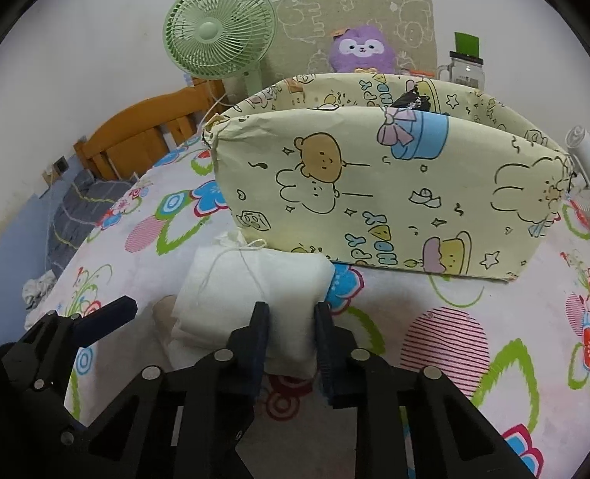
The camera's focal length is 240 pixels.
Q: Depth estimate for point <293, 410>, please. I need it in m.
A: 0.095 metres
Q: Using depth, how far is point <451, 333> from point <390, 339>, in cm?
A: 3.8 centimetres
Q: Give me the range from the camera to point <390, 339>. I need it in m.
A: 0.113 metres
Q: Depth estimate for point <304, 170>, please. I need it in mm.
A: 103 millimetres
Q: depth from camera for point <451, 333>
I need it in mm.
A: 105 millimetres
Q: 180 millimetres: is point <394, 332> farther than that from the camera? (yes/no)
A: no
